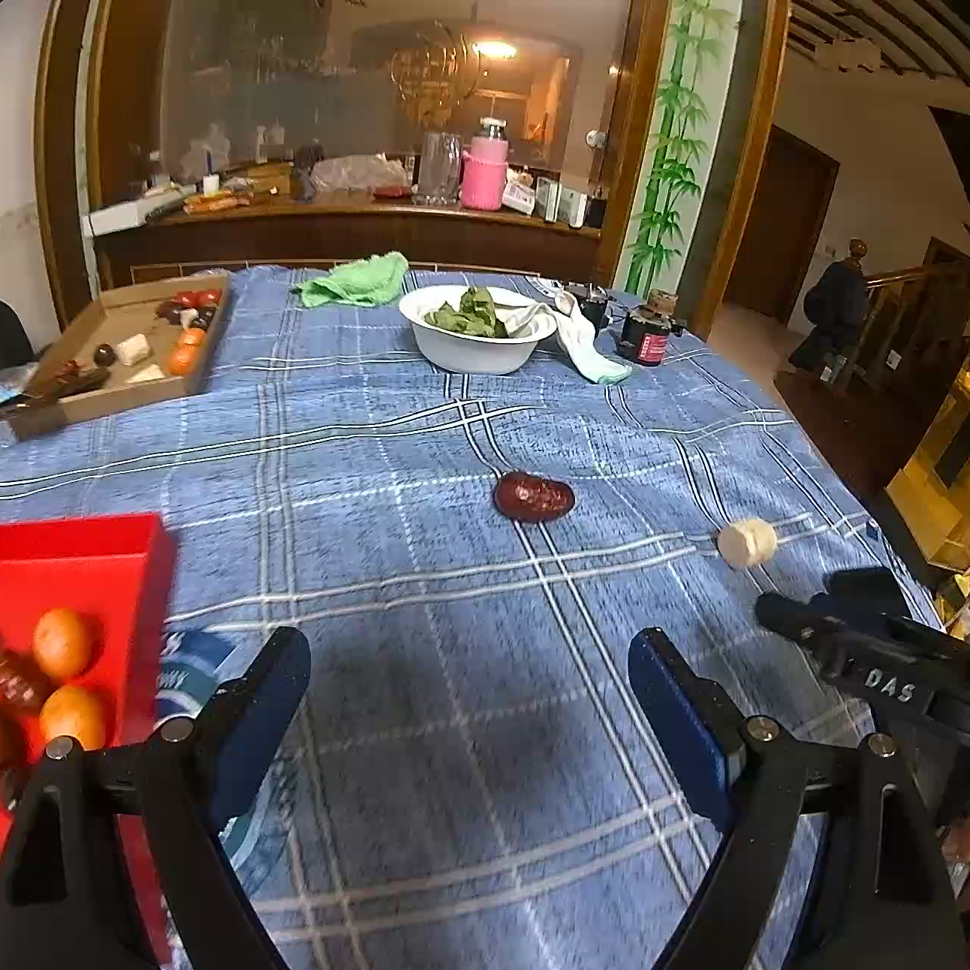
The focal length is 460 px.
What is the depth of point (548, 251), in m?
0.78
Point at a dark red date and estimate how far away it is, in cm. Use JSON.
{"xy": [534, 496], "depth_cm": 27.9}
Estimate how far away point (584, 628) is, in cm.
24.0
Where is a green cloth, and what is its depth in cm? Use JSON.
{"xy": [359, 282], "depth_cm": 52.9}
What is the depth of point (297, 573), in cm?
24.1
